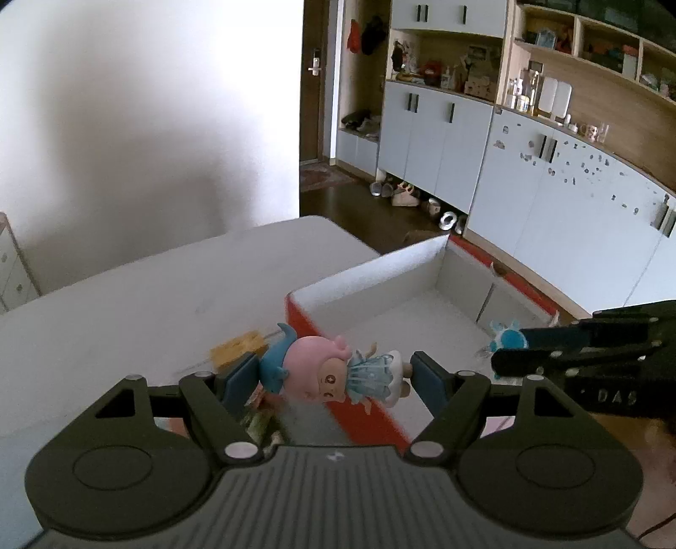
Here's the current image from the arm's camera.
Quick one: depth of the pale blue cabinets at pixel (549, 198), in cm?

around 136.7 cm

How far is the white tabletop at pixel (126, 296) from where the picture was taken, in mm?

around 432 mm

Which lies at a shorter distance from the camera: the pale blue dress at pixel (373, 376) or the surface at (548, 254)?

the pale blue dress at pixel (373, 376)

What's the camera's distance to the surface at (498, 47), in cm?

around 142.0 cm

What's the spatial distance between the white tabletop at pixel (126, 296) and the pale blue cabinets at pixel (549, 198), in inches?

around 71.2 in

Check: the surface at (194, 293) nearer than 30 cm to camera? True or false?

false

